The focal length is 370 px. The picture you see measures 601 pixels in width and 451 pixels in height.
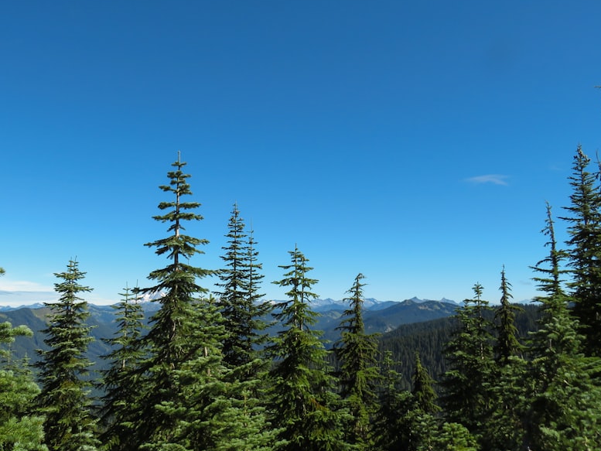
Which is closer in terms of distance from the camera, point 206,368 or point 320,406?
point 206,368

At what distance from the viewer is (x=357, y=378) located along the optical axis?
27.9 m

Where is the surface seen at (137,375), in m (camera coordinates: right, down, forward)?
(-7.26, 6.66, 17.18)

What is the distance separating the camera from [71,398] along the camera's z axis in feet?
70.8

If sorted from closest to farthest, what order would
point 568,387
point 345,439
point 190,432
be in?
1. point 568,387
2. point 190,432
3. point 345,439

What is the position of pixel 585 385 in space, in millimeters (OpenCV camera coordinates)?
(7644, 4275, 9916)

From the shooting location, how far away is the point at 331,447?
18.5 metres

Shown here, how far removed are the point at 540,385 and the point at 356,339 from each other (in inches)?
775

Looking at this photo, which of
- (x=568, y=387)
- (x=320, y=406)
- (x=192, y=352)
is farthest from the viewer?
(x=320, y=406)

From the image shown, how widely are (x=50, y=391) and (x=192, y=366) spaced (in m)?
13.0

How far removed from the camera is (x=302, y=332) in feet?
62.4

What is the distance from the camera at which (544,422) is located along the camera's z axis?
10201 millimetres

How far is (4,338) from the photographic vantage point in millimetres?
10057

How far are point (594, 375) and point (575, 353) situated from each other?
653cm

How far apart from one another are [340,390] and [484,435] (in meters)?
18.0

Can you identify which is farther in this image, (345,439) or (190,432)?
(345,439)

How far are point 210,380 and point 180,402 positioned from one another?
1.37 metres

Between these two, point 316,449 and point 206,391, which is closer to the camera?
point 206,391

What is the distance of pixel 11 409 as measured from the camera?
1145 centimetres

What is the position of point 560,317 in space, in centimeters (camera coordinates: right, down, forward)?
(762, 268, 1073)

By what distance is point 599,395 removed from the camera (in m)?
9.95

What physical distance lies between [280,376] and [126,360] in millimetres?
13889

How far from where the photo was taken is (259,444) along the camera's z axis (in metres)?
12.8
